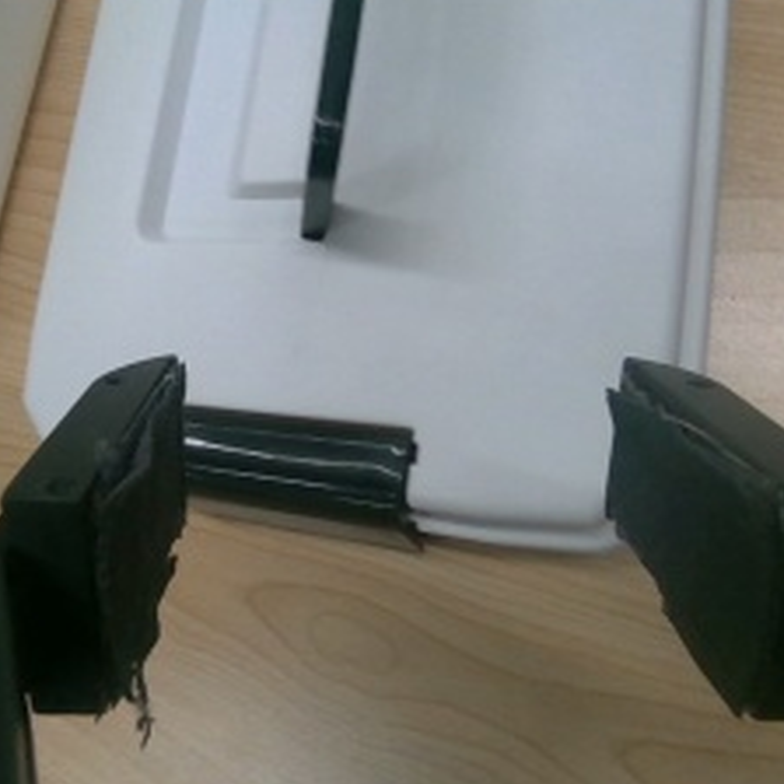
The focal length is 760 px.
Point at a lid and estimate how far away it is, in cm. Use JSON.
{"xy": [502, 211], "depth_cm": 17.2}
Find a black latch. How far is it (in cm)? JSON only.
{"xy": [299, 460], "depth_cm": 17.8}
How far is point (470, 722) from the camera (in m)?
0.181
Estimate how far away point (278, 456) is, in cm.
18.1
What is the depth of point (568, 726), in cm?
17.3
